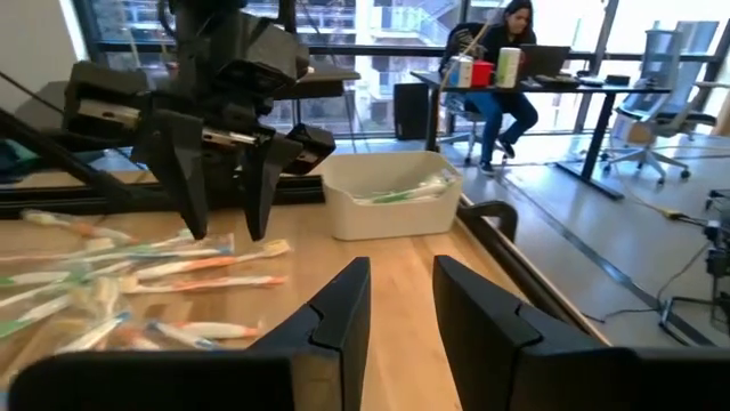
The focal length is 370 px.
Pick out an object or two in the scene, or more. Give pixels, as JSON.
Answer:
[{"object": "person", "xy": [489, 47]}]

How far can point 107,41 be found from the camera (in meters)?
3.04

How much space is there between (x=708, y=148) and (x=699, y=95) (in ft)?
3.39

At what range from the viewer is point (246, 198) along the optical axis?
27.5cm

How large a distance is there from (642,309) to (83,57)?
4176 millimetres

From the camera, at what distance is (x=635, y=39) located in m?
3.58

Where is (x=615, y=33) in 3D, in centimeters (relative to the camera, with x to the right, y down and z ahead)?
(236.6, -167.5, 354.0)

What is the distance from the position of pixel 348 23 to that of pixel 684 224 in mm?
3073

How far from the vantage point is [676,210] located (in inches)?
101.87

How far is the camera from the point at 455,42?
2.69 metres

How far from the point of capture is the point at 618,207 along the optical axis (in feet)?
8.59

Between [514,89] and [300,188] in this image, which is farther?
[514,89]

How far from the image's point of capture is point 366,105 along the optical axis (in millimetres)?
3696

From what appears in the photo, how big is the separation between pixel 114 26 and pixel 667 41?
454.5 centimetres

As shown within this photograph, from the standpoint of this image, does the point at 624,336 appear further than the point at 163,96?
Yes

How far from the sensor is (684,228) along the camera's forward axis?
236.3 cm

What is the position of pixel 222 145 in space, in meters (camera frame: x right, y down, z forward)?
(-0.112, -0.045, 0.274)

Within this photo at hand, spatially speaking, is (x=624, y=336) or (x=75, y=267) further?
(x=624, y=336)
